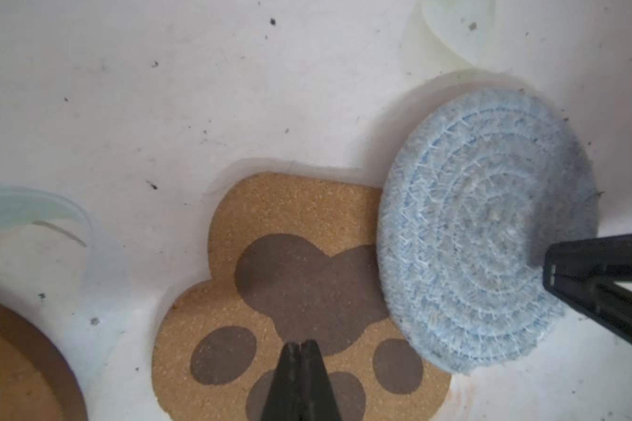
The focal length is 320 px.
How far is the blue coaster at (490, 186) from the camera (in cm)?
12.0
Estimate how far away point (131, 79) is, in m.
0.11
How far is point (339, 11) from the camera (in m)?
0.12
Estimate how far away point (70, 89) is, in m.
0.11
